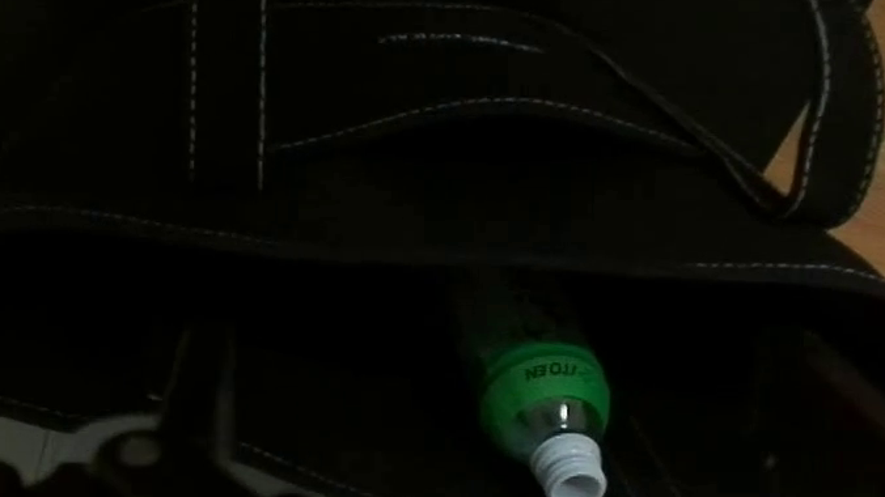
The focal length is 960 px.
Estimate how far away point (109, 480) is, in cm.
11.0
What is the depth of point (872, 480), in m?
0.126
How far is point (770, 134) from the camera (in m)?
0.666
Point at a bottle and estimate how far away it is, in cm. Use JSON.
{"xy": [545, 400], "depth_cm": 44.7}
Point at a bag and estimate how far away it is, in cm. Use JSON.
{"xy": [482, 67], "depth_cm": 45.6}
